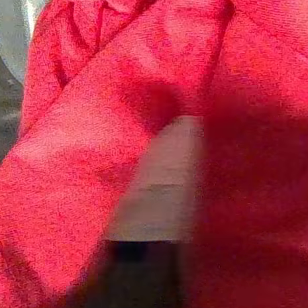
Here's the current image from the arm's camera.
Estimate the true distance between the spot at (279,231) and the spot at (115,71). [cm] The distance of the spot at (279,231) from the spot at (115,71) is about 6.2 centimetres.
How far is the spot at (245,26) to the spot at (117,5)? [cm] The spot at (117,5) lies at a distance from the spot at (245,26) of about 3.7 centimetres.
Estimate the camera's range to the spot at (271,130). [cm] As far as I can tell, the spot at (271,130) is 11.3 centimetres from the camera.
